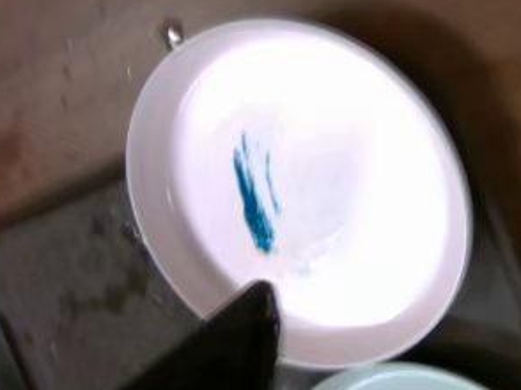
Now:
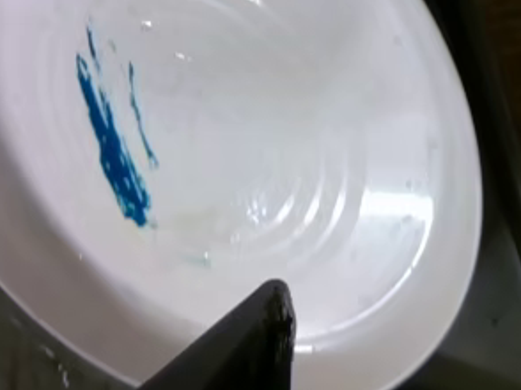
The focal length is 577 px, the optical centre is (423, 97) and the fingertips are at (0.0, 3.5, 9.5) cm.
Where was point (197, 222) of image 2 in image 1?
[304, 244]
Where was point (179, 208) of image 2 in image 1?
[293, 236]
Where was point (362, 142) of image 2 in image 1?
[396, 190]
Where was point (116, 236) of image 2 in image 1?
[251, 258]
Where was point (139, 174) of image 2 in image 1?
[268, 218]
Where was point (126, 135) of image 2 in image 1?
[262, 196]
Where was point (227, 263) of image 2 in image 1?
[321, 268]
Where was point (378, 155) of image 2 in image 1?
[405, 197]
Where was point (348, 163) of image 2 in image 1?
[391, 203]
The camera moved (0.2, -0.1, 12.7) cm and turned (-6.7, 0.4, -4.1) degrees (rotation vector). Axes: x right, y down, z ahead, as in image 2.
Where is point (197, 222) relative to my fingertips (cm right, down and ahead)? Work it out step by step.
In image 1: (304, 244)
Lens distortion: small
With the camera's turn undone = (304, 244) rotated by (6.7, -0.4, 4.1) degrees = (295, 165)
Shift in x = 295 - 197 = 98 px
Pixels from centre = 295 - 423 = -128 px
Depth = (focal length · move right - pixels from centre · move ahead) / shift = (577 · 0.2 - (-128) · 12.7) / 98 = (115.4 - (-1625.6)) / 98 = 1741 / 98 = 17.8 cm
Right of the camera = (x - centre x) · depth / focal length = (197 - 423) · 17.8 / 577 = -7.0 cm
Down from the camera = (y - centre y) · depth / focal length = (222 - 97) · 17.8 / 577 = 3.9 cm
Offset = (right, down, depth) - fingertips = (-7.0, 3.9, 17.8) - (0.0, 3.5, 9.5) = (-7.0, 0.4, 8.3) cm
Would the fingertips close on that exact spot? no
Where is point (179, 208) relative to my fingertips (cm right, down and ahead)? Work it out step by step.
In image 1: (293, 236)
Lens distortion: small
With the camera's turn undone = (293, 236) rotated by (6.7, -0.4, 4.1) degrees = (284, 157)
Shift in x = 284 - 179 = 105 px
Pixels from centre = 284 - 423 = -139 px
Depth = (focal length · move right - pixels from centre · move ahead) / shift = (577 · 0.2 - (-139) · 12.7) / 105 = (115.4 - (-1765.3)) / 105 = 1880.7 / 105 = 17.9 cm
Right of the camera = (x - centre x) · depth / focal length = (179 - 423) · 17.9 / 577 = -7.6 cm
Down from the camera = (y - centre y) · depth / focal length = (208 - 97) · 17.9 / 577 = 3.4 cm
Offset = (right, down, depth) - fingertips = (-7.6, 3.4, 17.9) - (0.0, 3.5, 9.5) = (-7.6, -0.1, 8.4) cm
Would the fingertips close on that exact spot? no
